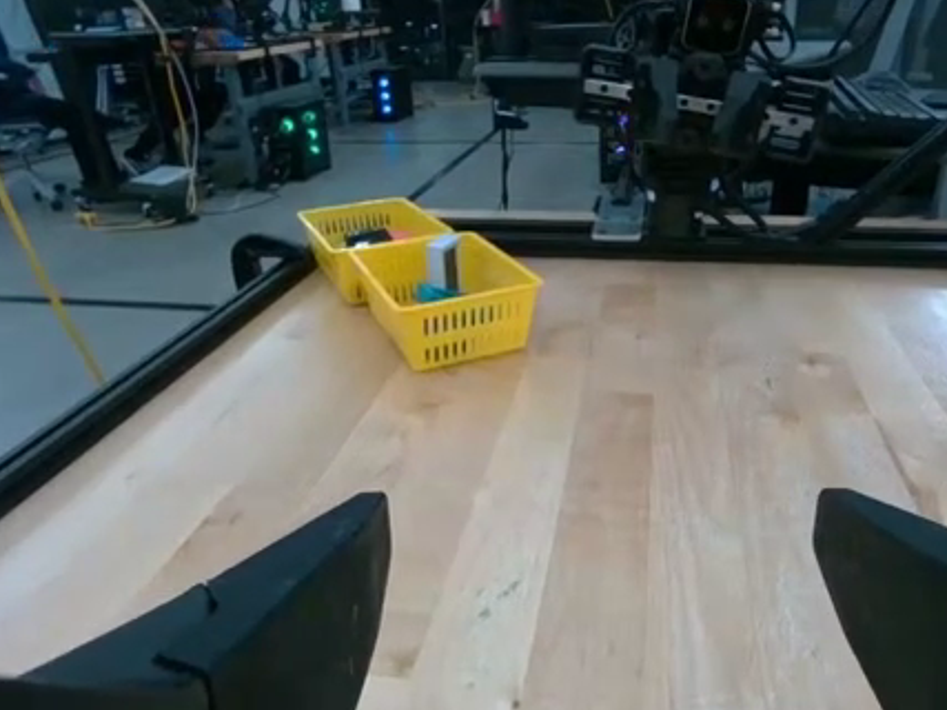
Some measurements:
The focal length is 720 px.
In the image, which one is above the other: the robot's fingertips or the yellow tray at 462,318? the yellow tray at 462,318
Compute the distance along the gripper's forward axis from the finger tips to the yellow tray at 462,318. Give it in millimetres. 403
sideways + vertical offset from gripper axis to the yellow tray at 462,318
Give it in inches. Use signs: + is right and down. -2.5, 2.8
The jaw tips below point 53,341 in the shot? yes
